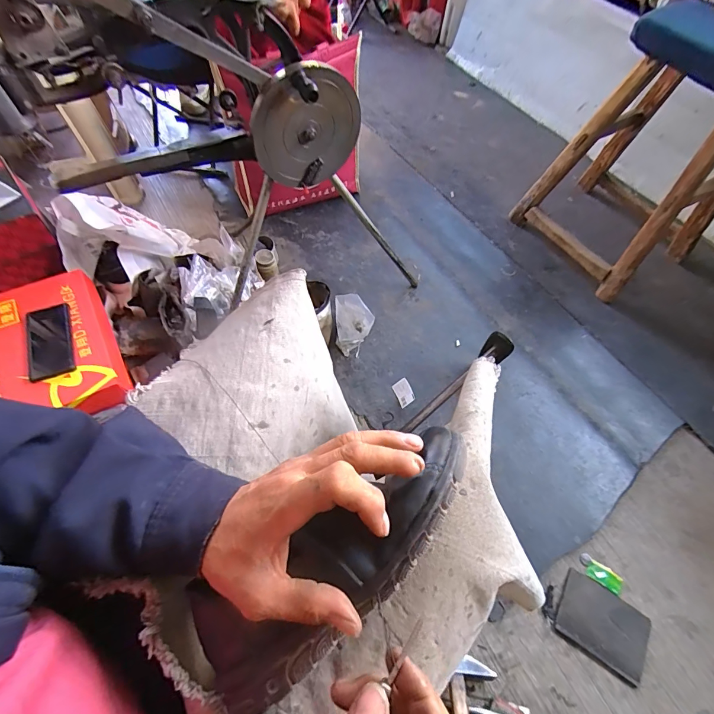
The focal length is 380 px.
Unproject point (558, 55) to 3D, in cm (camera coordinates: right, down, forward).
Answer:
(60.1, -89.9, 112.9)

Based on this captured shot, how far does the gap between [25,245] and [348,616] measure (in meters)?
0.856

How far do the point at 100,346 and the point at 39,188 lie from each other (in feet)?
1.370

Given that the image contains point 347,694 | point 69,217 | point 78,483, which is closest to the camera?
point 347,694

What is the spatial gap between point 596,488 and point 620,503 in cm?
5.3

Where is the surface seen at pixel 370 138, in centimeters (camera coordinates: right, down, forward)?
(4.2, -69.6, 120.7)

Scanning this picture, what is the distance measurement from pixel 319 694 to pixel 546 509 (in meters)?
0.594

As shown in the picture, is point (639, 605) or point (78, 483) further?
point (639, 605)

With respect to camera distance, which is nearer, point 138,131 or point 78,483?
point 78,483

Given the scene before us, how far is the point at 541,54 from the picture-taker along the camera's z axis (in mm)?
1161

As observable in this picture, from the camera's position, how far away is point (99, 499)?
0.807ft

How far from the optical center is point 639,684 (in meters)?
0.614

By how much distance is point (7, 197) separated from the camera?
70.1 cm

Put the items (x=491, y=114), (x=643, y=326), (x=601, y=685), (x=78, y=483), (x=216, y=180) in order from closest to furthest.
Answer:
(x=78, y=483) → (x=601, y=685) → (x=643, y=326) → (x=216, y=180) → (x=491, y=114)

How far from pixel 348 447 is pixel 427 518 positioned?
0.218ft

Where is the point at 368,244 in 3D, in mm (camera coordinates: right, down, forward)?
(30, -292, 978)

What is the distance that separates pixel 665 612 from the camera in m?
0.656

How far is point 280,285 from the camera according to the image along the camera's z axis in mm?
401

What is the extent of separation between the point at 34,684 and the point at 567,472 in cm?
80.9

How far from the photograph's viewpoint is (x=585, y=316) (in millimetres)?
911

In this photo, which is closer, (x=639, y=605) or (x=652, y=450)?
(x=639, y=605)

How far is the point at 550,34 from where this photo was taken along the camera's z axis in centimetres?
111.5

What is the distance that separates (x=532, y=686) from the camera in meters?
0.609
